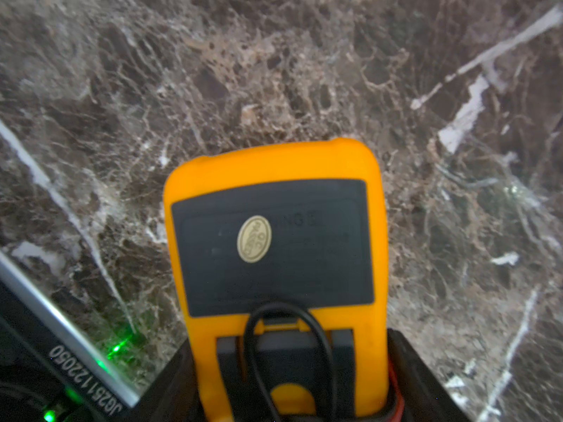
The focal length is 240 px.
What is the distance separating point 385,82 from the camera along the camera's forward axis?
0.282 feet

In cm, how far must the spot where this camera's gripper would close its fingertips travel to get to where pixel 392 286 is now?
4.8

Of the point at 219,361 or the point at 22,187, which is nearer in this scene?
the point at 219,361

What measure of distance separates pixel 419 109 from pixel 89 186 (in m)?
0.140

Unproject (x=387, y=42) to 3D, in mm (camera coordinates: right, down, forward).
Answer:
(39, -57, 83)

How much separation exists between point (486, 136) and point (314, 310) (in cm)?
9.0

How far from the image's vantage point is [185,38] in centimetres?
9.1

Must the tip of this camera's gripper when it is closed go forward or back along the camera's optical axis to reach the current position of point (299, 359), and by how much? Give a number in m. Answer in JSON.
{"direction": "back", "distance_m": 0.032}

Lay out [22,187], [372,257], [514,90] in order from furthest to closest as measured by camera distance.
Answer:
1. [22,187]
2. [514,90]
3. [372,257]

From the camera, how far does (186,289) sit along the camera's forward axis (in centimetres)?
6.7

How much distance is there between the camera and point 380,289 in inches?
2.39

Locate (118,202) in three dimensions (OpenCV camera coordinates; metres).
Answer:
(-0.071, -0.003, 0.108)

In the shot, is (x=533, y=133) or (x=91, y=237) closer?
(x=533, y=133)

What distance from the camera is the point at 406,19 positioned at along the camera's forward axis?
0.266 feet

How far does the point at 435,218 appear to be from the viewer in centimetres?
9.4

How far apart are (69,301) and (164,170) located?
82 millimetres

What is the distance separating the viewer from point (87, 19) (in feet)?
0.308

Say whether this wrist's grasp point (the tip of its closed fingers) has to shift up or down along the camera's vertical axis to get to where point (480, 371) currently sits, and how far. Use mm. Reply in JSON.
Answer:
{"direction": "down", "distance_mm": 21}

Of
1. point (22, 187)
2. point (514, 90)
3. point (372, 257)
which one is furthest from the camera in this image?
point (22, 187)

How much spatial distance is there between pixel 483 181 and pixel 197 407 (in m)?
0.123

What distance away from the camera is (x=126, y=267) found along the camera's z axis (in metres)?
0.114

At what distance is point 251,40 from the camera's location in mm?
89

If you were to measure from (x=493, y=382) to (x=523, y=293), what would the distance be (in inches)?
1.74

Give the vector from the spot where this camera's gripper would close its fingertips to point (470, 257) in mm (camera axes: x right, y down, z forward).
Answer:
(74, -32, 0)

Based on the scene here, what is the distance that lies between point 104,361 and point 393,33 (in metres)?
0.191

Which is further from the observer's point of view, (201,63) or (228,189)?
(201,63)

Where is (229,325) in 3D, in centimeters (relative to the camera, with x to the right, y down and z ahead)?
(-1.4, 3.0, 6.6)
